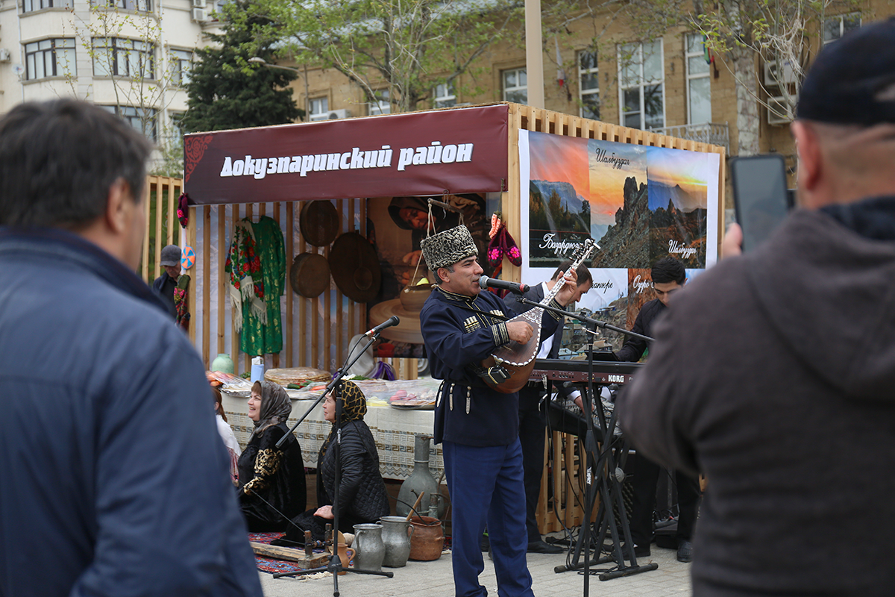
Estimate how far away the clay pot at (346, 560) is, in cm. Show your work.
Edges: (342, 541), (340, 575)
Actual size parallel to the image plane ~ 23.4 cm
Size in pixels = sqrt((342 - 340)**2 + (575 - 541)**2) = 34 px
Focal length ~ 900 px
Distance from the camera = focal length * actual size / size in pixels = 900 * 23.4 / 34 = 619.4 cm
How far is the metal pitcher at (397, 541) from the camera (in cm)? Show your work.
Edges: (395, 516), (398, 567)
Actual size parallel to the image plane ~ 36.3 cm
Size in pixels = sqrt((398 - 395)**2 + (567 - 516)**2) = 51 px
Distance from the camera = focal length * actual size / size in pixels = 900 * 36.3 / 51 = 640.6 cm
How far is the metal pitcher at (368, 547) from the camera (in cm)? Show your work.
Edges: (368, 523), (368, 570)
Actual size parallel to the image plane ~ 32.1 cm
Size in pixels = 570 - 523 = 47 px
Distance from the camera = focal length * actual size / size in pixels = 900 * 32.1 / 47 = 614.7 cm
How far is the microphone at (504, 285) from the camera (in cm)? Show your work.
Edges: (478, 280), (527, 291)
Actual size parallel to the image plane ~ 26.8 cm
Size in pixels = sqrt((527 - 478)**2 + (291 - 280)**2) = 50 px
Distance from the camera = focal length * actual size / size in pixels = 900 * 26.8 / 50 = 482.4 cm
